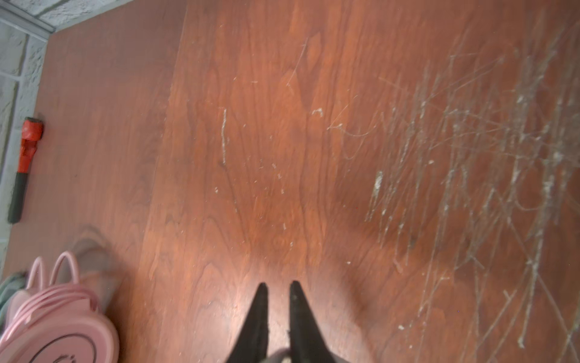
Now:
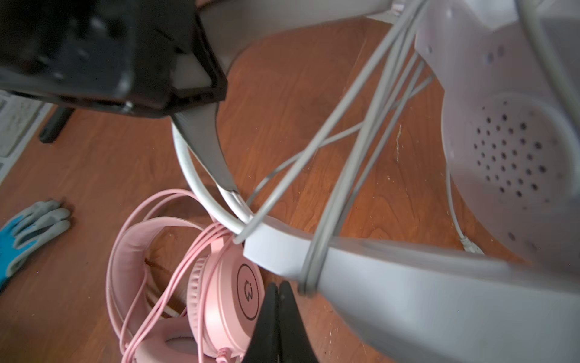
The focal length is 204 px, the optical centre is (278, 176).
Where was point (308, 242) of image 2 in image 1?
moved
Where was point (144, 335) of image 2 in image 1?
out of view
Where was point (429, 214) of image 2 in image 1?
[262, 233]
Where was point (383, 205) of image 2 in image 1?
[212, 230]
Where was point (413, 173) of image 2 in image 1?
[241, 175]
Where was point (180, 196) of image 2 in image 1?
[74, 253]
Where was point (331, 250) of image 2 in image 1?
moved
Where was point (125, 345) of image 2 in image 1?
out of view
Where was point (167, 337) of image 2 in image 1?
out of view
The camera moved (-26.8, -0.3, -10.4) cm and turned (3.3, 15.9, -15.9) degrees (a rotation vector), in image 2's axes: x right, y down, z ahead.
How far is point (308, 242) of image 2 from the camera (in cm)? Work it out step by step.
In image 1: it moved, so can't triangulate
Depth ~ 8.3 cm
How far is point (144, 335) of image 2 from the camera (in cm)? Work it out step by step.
In image 1: out of view, so can't triangulate
Depth ~ 19.8 cm
